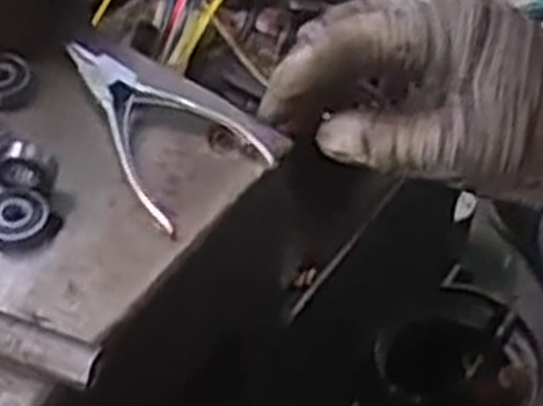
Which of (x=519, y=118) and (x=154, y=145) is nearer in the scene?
(x=519, y=118)

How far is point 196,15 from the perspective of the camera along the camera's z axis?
75.2 centimetres

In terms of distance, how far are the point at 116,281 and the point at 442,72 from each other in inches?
7.03

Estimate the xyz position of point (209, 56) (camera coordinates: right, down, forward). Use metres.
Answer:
(-0.039, -0.093, 0.721)

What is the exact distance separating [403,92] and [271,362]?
46.6 cm

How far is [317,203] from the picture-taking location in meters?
0.775

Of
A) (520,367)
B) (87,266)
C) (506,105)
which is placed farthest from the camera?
(520,367)

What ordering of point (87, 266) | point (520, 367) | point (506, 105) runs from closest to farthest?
point (506, 105) → point (87, 266) → point (520, 367)

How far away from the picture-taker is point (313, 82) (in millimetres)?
476

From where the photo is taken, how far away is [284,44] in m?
0.758

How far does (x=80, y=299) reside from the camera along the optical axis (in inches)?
20.53

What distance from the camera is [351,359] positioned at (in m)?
0.905

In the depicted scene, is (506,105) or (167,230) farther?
(167,230)

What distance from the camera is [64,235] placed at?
0.544m

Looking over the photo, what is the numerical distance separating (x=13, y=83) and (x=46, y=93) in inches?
0.73

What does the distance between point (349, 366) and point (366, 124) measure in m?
0.464

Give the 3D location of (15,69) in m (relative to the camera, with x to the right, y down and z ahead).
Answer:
(-0.136, -0.071, 0.598)

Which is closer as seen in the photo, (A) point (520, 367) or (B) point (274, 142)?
(B) point (274, 142)

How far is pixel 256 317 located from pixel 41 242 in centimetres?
35.4

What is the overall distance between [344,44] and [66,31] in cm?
20.5

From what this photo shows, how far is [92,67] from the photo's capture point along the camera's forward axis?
1.953 feet

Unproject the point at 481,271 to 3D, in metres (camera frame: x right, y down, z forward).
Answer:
(0.192, 0.062, 1.081)

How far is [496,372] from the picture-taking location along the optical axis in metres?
0.799
